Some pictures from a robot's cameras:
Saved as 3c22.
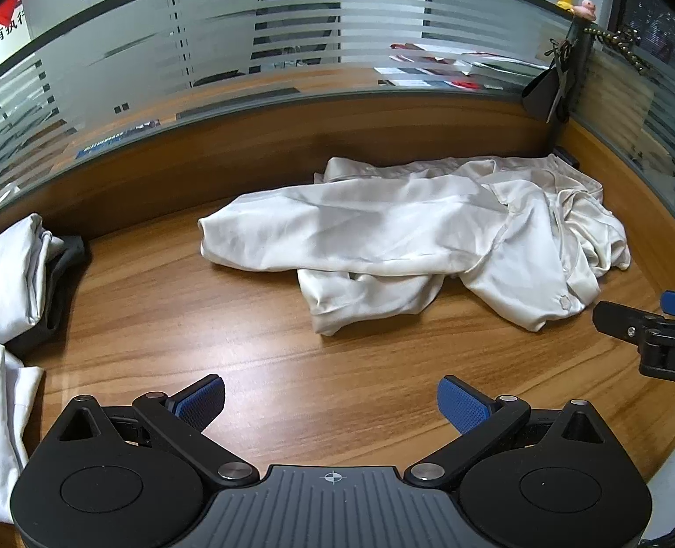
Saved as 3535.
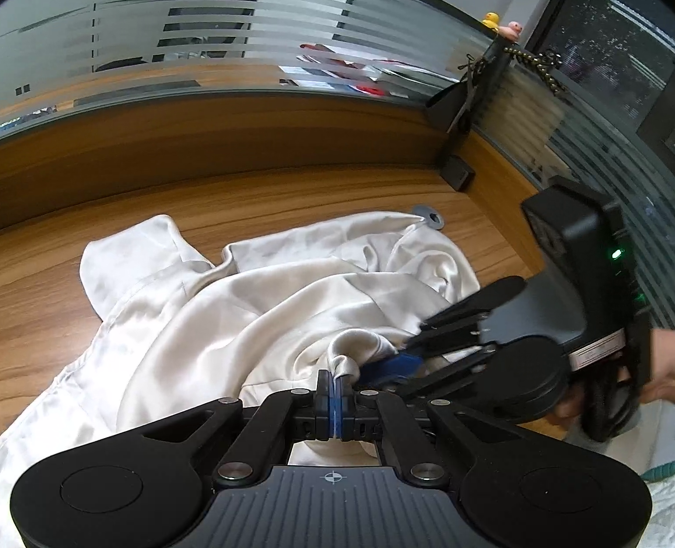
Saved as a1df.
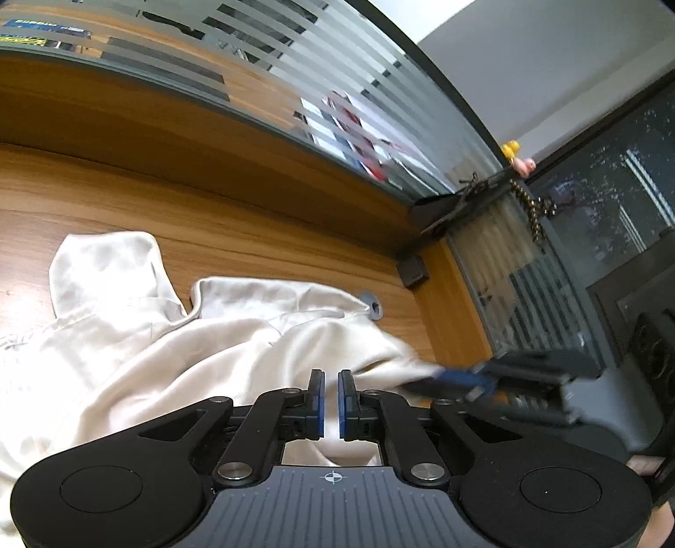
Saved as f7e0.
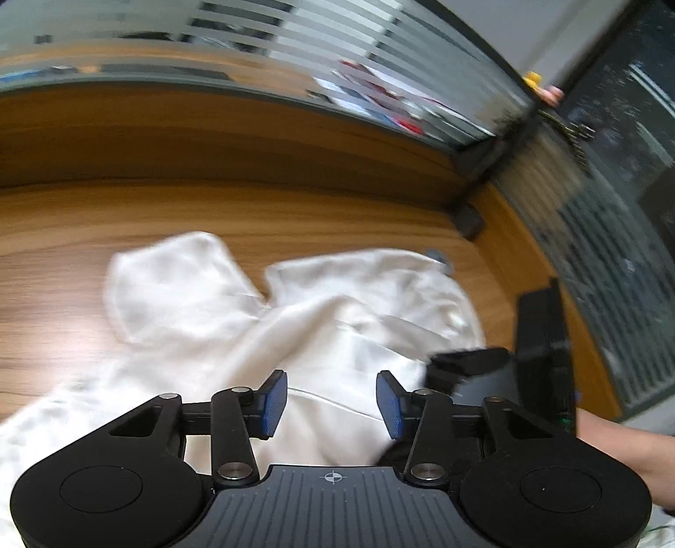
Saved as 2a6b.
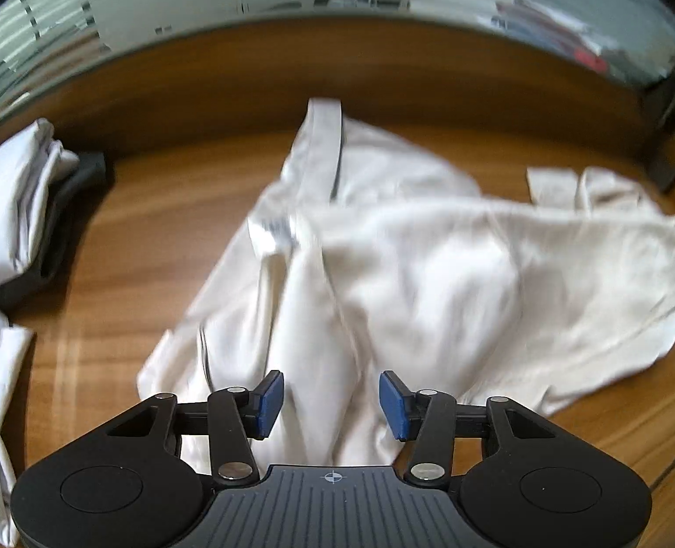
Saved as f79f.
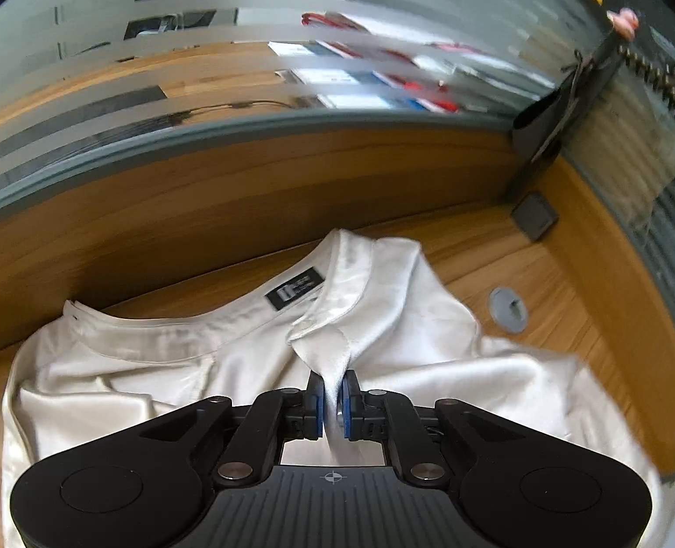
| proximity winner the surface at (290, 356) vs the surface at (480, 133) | surface at (290, 356) |
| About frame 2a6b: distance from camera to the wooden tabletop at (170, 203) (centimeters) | 29 |
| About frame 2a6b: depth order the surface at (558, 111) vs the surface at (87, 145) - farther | surface at (558, 111) |
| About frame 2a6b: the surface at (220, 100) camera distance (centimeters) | 28 |
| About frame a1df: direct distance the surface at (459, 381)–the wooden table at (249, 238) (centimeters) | 37 |
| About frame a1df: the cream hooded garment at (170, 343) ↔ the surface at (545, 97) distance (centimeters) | 153 |
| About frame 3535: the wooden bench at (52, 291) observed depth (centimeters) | 27 |
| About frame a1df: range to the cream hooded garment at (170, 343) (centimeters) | 27 |
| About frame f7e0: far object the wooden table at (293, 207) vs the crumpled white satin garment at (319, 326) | wooden table |
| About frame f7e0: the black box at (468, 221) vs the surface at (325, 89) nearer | surface at (325, 89) |
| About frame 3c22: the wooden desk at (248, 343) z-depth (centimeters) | 32 |
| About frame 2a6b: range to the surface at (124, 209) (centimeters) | 28 |
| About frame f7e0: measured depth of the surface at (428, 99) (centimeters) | 46 |
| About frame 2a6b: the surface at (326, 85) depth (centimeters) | 29 |
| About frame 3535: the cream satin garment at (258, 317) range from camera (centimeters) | 28 |
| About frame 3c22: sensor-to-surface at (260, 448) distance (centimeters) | 25 |
